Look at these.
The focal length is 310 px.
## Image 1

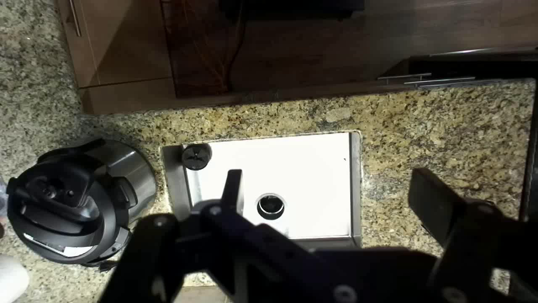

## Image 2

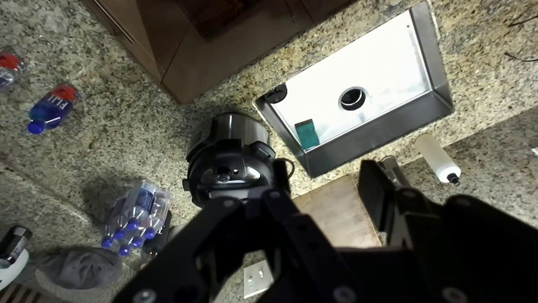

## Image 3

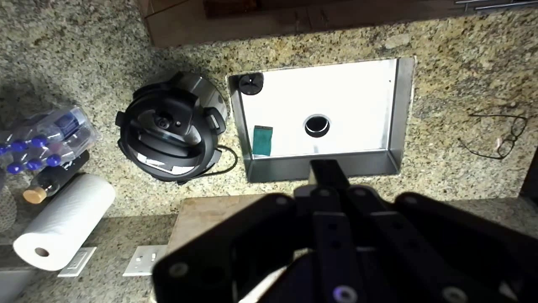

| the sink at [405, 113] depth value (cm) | 93.8 |
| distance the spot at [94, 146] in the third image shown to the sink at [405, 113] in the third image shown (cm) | 99.8 |
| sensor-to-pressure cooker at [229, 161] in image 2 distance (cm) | 72.7 |
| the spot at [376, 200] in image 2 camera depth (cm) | 14.6 |
